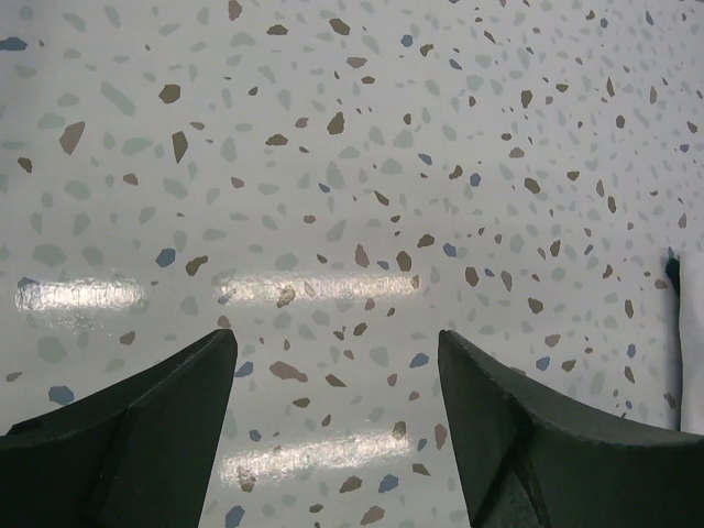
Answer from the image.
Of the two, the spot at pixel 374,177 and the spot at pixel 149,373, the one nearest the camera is the spot at pixel 149,373.
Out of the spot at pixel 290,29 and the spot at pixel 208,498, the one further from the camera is the spot at pixel 290,29.
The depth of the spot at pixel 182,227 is 32.9 centimeters.
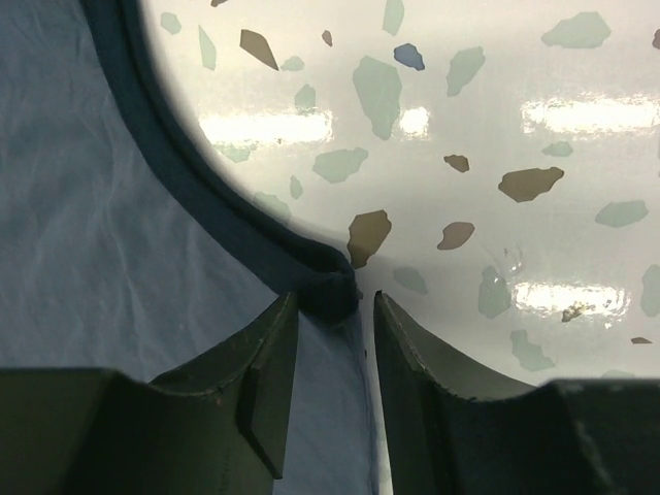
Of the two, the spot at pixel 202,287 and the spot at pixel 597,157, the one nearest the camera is the spot at pixel 597,157.
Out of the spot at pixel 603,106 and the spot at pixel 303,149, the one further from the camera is the spot at pixel 303,149.
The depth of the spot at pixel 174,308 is 19.1 centimeters.
